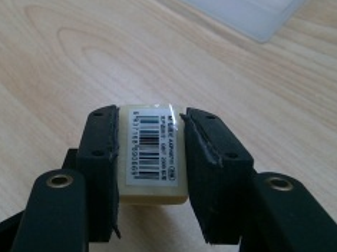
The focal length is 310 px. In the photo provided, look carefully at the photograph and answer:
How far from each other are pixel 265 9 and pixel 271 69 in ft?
0.164

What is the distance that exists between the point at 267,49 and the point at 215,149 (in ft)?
0.400

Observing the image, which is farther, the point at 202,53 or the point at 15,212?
the point at 202,53

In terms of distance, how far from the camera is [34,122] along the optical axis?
0.454ft

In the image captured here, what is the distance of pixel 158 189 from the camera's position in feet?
0.298

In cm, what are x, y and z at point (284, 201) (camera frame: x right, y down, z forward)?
(2.4, 1.6, 6.9)

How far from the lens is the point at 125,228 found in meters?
0.120

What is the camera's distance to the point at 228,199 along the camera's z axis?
7.8cm

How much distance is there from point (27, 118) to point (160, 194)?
0.272 feet

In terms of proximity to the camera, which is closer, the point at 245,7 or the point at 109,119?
the point at 109,119

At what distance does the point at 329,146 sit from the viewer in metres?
0.153

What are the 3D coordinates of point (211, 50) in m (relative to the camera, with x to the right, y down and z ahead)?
(0.023, -0.042, 0.177)

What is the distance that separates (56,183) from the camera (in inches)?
2.75

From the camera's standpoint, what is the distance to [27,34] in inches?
6.56

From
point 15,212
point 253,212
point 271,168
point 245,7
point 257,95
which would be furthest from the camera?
point 245,7

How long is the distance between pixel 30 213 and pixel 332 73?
171mm

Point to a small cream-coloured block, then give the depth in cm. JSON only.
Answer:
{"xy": [152, 156], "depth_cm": 9.4}

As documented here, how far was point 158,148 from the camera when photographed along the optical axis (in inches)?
3.78
